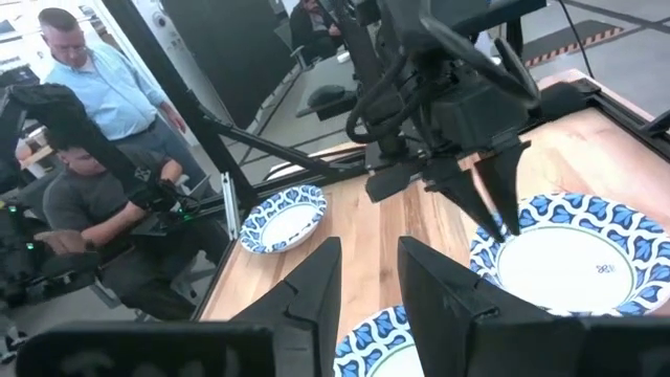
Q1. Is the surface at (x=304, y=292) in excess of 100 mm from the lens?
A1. No

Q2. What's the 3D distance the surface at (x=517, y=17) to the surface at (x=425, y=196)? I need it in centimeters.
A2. It comes to 66.2 cm.

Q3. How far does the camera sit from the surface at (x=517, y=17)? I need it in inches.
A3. About 36.1 in from the camera.

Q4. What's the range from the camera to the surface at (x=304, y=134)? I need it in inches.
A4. Maybe 134.7 in.

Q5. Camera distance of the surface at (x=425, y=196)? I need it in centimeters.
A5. It's 60.8 cm away.

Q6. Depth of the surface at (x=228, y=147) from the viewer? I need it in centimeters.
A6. Roughly 78.7 cm from the viewpoint.

